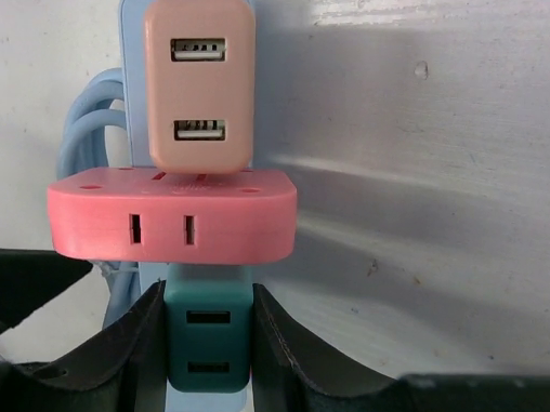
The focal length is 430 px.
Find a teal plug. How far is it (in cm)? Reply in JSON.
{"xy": [206, 345], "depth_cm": 10.8}
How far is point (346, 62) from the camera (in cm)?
13.5
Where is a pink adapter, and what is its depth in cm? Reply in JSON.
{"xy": [174, 220], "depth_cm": 10.2}
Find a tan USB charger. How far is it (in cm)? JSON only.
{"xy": [193, 84], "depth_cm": 9.8}
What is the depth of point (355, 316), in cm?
16.1
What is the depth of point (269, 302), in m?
0.122
